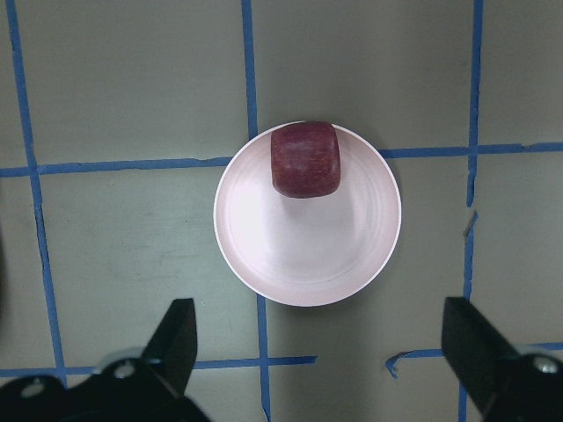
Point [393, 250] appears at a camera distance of 0.467 m.
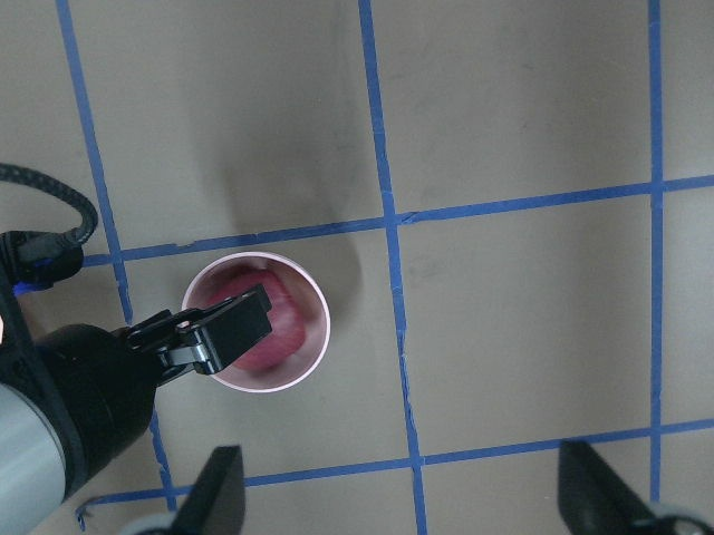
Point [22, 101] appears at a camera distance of 0.424 m.
